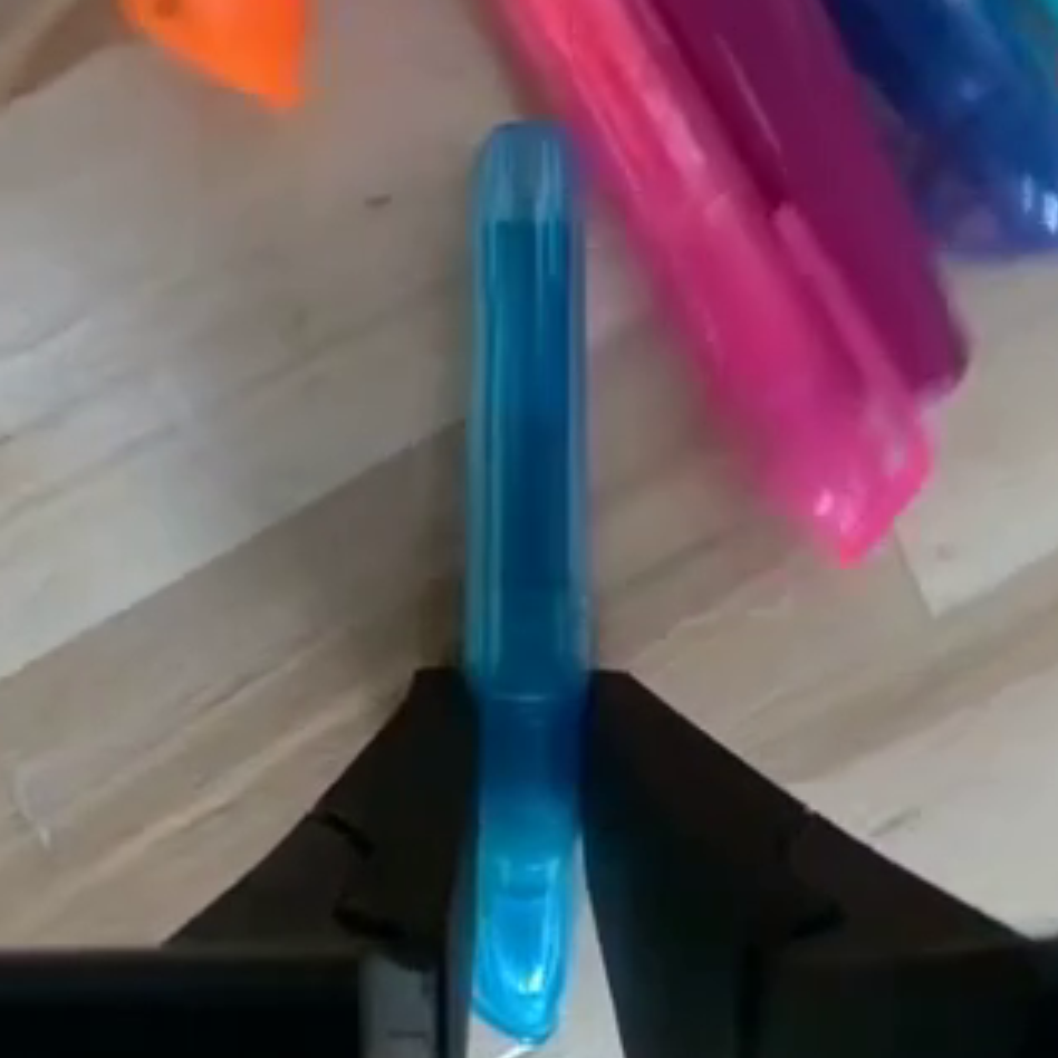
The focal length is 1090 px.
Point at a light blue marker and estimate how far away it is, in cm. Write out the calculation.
Position in the image: (527, 567)
Endpoints: (527, 125), (527, 1042)
Apparent size = 1042 - 125 = 917 px
True size: about 9.1 cm
Distance = focal length * true size / apparent size = 1090 * 9.1 / 917 = 10.8 cm
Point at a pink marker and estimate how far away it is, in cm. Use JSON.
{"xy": [808, 393], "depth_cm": 9.8}
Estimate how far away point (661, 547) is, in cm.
11.1
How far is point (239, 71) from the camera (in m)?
0.09
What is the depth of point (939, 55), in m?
0.10
